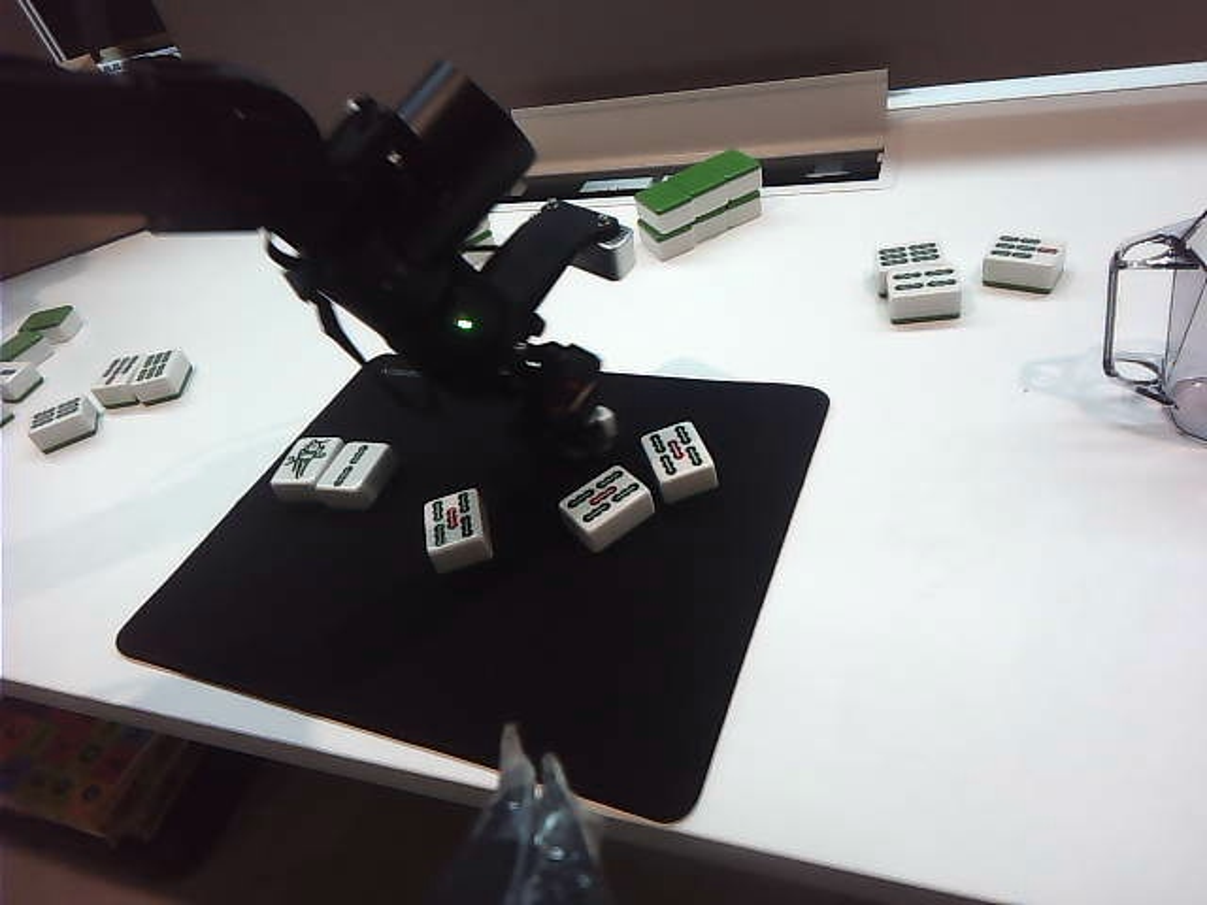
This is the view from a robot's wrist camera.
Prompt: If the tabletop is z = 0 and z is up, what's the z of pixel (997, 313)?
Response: 0.0 cm

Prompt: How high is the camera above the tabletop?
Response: 35.1 cm

